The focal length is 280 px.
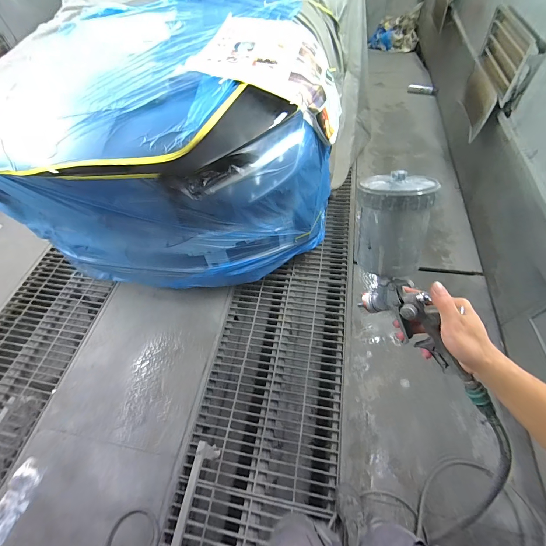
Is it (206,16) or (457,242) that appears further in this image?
(457,242)

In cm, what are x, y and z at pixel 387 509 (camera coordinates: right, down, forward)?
(47.0, 97.1, 115.3)

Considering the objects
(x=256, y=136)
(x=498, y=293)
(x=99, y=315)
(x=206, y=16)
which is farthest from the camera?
(x=99, y=315)

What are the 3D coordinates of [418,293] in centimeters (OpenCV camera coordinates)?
(21.3, 3.0, 41.0)

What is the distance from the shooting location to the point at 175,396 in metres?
1.44

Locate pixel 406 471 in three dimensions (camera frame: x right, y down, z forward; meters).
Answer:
(0.585, 0.874, 1.233)

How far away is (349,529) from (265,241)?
123.0cm

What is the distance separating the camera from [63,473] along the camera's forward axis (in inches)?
49.65

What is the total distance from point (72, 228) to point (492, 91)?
7.708ft

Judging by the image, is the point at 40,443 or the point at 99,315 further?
the point at 99,315

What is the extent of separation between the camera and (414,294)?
412 millimetres

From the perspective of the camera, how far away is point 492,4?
1.73 meters

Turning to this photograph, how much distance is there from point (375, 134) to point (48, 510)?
310.2 cm

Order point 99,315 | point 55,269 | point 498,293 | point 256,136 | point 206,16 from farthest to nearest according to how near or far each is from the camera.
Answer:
point 55,269
point 99,315
point 498,293
point 206,16
point 256,136

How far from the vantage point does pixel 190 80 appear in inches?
40.01

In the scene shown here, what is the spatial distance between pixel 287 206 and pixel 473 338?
1.01 m

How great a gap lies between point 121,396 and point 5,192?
108.4 cm

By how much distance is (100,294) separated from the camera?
6.512 ft

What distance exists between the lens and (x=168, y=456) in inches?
50.53

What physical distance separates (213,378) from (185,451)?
1.136ft

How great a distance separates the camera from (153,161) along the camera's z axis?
0.95 meters

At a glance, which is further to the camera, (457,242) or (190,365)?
(457,242)

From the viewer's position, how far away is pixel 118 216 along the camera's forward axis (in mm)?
1209
